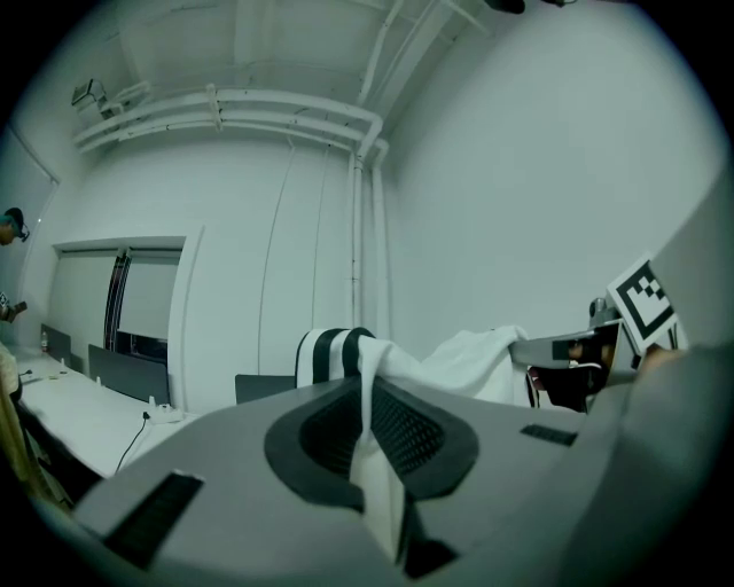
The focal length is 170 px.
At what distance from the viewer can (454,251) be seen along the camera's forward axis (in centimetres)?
92.4

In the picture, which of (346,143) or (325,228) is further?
(346,143)

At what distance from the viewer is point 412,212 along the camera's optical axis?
4.339ft

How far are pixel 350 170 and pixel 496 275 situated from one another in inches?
52.71

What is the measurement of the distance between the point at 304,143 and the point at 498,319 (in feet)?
6.52

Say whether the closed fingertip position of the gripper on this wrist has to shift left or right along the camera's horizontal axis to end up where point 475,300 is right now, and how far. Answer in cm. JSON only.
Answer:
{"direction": "right", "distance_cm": 53.1}

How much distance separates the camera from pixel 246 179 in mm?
1000

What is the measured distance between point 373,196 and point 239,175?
1090 mm

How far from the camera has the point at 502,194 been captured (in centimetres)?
63.1

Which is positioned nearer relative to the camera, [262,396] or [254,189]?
[262,396]

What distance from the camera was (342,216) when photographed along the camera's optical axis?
123.5cm

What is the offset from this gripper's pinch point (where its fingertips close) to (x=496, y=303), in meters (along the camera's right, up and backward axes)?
(0.575, 0.001, -0.573)

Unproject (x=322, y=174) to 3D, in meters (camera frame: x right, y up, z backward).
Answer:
(-0.374, 0.975, -1.255)

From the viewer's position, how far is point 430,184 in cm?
111.1

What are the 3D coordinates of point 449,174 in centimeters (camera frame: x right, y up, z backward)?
(53.0, 76.6, -94.4)

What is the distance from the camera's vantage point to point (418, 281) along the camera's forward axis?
1230mm

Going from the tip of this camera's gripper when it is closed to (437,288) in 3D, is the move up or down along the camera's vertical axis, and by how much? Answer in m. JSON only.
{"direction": "up", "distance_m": 0.075}

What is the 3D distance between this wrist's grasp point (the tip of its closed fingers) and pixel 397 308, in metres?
1.17

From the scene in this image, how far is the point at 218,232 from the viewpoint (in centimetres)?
87.4

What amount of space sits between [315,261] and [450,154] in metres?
1.16

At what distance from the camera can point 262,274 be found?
3.095ft

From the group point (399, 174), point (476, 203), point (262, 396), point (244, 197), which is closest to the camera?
point (262, 396)

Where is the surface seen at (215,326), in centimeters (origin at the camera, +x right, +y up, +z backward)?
(-85.9, -19.4, -77.8)

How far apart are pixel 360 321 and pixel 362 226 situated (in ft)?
2.40

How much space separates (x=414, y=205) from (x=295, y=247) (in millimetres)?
974

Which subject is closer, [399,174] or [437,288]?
[437,288]

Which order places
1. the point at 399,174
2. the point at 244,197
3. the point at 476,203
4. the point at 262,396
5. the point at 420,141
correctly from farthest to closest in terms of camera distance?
1. the point at 399,174
2. the point at 420,141
3. the point at 244,197
4. the point at 476,203
5. the point at 262,396
